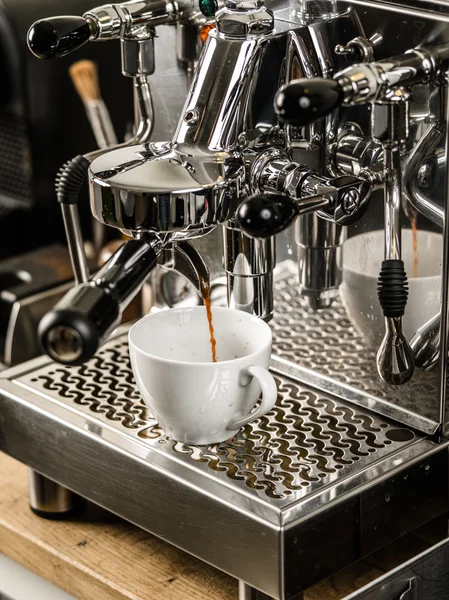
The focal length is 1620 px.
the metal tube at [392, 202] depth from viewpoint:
98 cm
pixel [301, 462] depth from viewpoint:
102 cm
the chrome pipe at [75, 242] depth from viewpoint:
112 cm
